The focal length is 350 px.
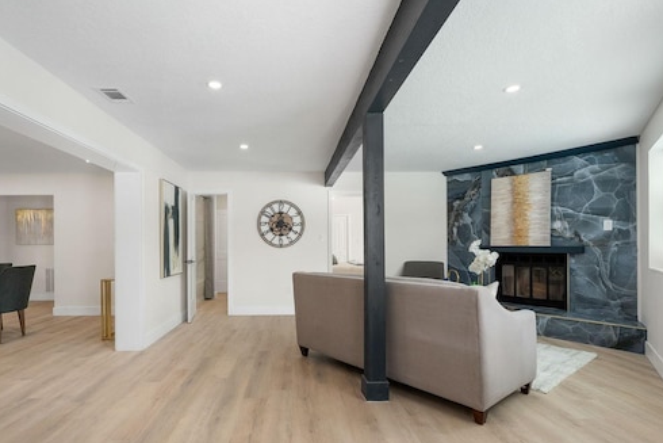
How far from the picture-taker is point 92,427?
1945 millimetres

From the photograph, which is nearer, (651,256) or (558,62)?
(558,62)

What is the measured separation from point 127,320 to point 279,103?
275 cm

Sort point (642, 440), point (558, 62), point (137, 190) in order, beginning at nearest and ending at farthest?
1. point (642, 440)
2. point (558, 62)
3. point (137, 190)

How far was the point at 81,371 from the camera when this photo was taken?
112 inches

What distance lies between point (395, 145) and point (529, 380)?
2900 millimetres

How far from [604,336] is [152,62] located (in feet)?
16.2

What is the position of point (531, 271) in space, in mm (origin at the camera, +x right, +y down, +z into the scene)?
(2740, 721, 5053)

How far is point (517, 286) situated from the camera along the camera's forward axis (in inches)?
204

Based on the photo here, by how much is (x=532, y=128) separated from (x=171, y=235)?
173 inches

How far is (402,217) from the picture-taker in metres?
6.10

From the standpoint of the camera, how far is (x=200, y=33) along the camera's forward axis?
6.27 ft

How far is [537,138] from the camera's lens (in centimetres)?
425

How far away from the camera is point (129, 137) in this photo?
340 cm

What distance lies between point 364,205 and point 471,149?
8.54ft

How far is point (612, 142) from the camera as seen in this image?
14.2 feet

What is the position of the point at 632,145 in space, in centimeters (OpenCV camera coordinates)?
(331, -82, 423)

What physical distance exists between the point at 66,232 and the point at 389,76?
585 centimetres

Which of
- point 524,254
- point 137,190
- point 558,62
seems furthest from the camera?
point 524,254

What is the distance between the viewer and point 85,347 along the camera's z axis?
11.6 ft

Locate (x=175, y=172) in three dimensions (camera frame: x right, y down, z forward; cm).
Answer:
(-225, -68, 480)

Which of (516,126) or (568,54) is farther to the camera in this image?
(516,126)

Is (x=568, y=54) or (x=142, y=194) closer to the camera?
(x=568, y=54)
